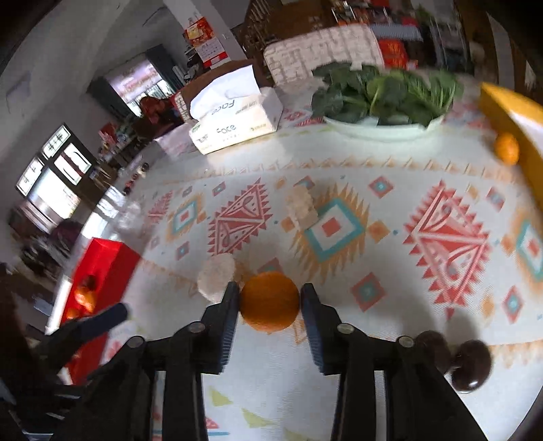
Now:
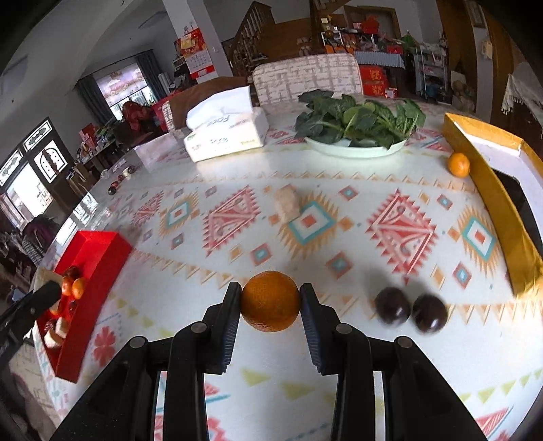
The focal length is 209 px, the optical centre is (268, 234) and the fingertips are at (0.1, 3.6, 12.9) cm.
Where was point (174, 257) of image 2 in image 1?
[179, 270]
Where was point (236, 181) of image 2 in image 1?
[247, 175]
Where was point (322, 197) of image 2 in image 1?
[348, 193]
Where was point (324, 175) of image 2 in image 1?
[350, 163]
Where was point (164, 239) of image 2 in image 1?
[169, 248]
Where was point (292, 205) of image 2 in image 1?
[307, 208]
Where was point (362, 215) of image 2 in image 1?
[399, 218]
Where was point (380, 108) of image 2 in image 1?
[409, 77]
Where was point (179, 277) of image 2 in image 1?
[183, 294]
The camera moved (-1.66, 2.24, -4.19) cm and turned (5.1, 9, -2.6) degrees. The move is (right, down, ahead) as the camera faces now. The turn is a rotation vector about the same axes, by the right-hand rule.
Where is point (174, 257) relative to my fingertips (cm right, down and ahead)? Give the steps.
Same point in image 1: (179, 270)
Lens distortion: small
Corrected for the turn = (179, 270) rotated by (-5.1, -9, 2.6) degrees = (133, 288)
Parallax in x = 133 − 174 = -41 px
Pixels from centre = 133 − 268 = -135 px
Depth = (focal length × move right − pixels from centre × move ahead) / parallax = (209 × (-1.66) − (-135) × (-4.19)) / (-41) = (-346.94 − 565.65) / (-41) = -912.59 / (-41) = 22.3 cm
Right of the camera ≈ -10.9 cm
Down from the camera ≈ 2.7 cm
From the fingertips = (right, down, depth) − fingertips = (-10.9, 2.7, 22.3) − (0.1, 3.6, 12.9) = (-11.0, -0.9, 9.4) cm
Between the fingers? no
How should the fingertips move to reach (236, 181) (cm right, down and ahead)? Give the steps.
Same point in image 1: (247, 175)
Lens distortion: small
Corrected for the turn = (247, 175) rotated by (-5.1, -9, 2.6) degrees = (216, 192)
Parallax in x = 216 − 236 = -20 px
Pixels from centre = 216 − 268 = -52 px
Depth = (focal length × move right − pixels from centre × move ahead) / parallax = (209 × (-1.66) − (-52) × (-4.19)) / (-20) = (-346.94 − 217.88) / (-20) = -564.82 / (-20) = 28.2 cm
Right of the camera ≈ -4.4 cm
Down from the camera ≈ -7.3 cm
From the fingertips = (right, down, depth) − fingertips = (-4.4, -7.3, 28.2) − (0.1, 3.6, 12.9) = (-4.5, -10.9, 15.3) cm
Between the fingers? no
